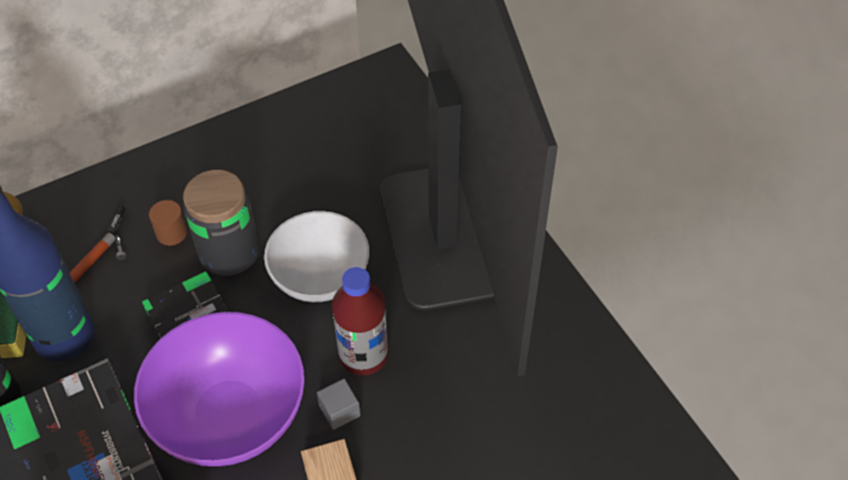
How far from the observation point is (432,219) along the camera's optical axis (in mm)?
1402

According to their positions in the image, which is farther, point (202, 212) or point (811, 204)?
point (811, 204)

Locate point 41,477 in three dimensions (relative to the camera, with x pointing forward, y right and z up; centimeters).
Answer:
(117.7, -41.5, -25.8)

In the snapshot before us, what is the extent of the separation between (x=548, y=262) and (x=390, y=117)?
12.89 inches

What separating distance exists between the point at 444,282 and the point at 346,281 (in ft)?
0.71

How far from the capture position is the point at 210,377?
1.30 metres

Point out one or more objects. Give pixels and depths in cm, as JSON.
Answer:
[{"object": "bowl", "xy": [315, 254], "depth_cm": 140.8}, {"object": "cylinder", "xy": [168, 222], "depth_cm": 139.0}]

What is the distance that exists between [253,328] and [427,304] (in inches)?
8.61

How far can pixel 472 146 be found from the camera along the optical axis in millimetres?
1169

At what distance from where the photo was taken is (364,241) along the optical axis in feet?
4.49

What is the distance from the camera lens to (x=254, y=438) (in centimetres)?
125.4

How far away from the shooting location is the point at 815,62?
2715 mm

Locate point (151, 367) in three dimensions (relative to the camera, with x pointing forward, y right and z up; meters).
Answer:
(1.256, -0.316, -0.148)

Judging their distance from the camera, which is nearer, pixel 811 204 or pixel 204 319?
pixel 204 319

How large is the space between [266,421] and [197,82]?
0.69 metres

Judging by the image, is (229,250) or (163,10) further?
(163,10)

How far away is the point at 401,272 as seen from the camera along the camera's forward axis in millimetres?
1384

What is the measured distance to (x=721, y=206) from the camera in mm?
2454
